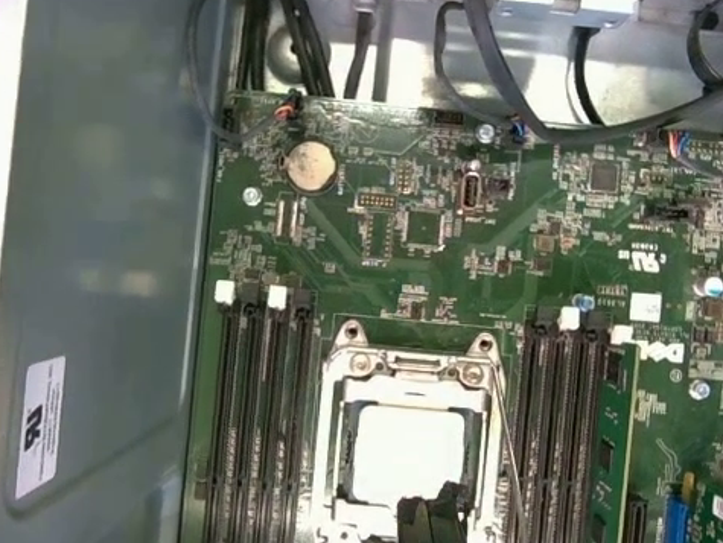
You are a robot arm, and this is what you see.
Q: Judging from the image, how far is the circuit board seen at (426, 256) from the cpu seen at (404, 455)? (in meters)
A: 0.082 m.
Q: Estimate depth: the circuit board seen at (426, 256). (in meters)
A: 0.253 m.
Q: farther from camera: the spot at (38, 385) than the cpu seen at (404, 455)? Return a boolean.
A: False
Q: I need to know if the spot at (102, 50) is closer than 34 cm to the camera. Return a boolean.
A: True
